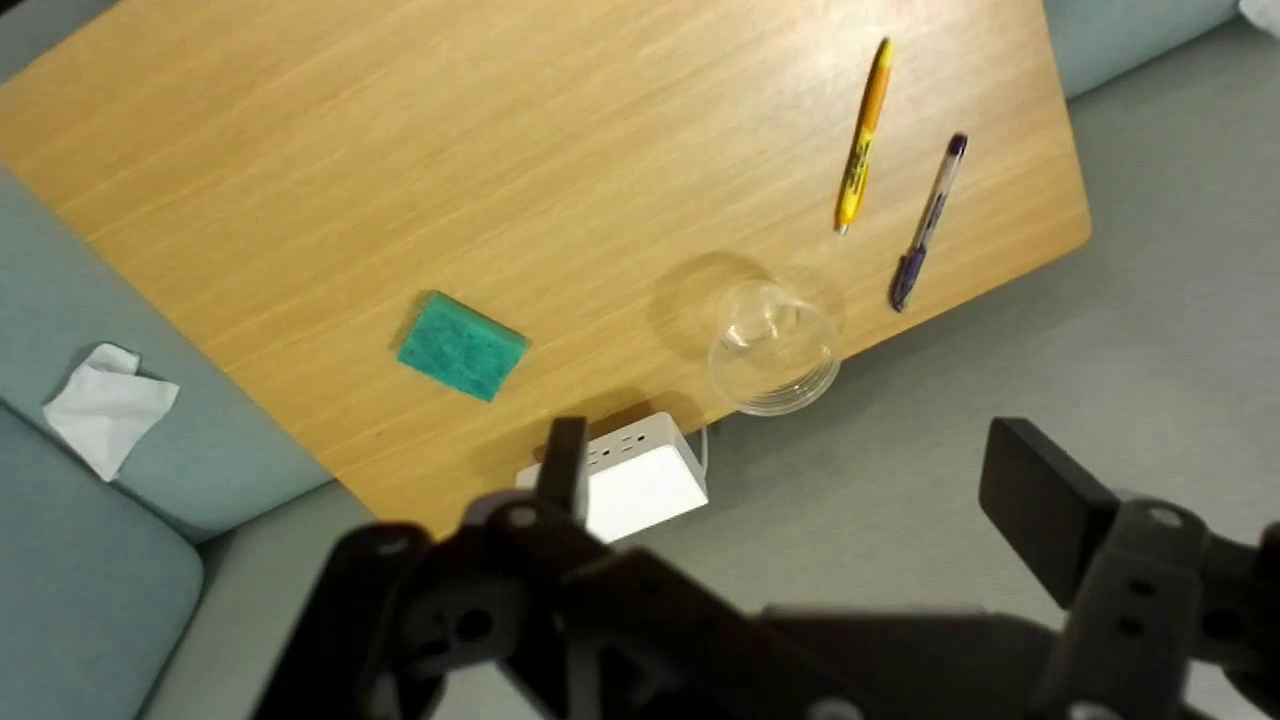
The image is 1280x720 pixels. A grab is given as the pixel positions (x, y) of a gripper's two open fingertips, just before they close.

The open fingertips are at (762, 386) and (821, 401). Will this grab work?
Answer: Yes

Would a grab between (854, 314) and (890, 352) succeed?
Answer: No

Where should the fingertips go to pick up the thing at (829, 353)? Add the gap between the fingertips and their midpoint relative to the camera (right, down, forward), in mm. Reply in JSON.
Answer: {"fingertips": [[789, 356], [824, 400]], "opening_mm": 57, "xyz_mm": [132, 13, 596]}

